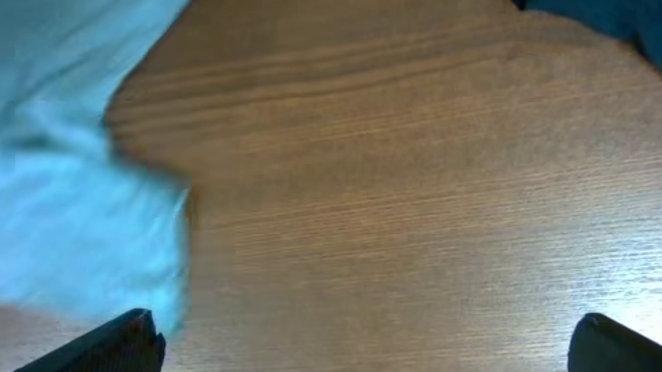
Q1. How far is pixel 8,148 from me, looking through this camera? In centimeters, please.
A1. 31.7 cm

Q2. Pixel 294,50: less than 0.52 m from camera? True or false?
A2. True

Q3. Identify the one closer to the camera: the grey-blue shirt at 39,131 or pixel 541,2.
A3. Pixel 541,2

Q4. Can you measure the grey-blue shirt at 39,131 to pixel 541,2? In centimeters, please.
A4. 32.2 cm

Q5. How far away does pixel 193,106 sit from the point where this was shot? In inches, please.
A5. 11.5 in

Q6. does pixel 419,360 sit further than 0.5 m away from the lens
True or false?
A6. False

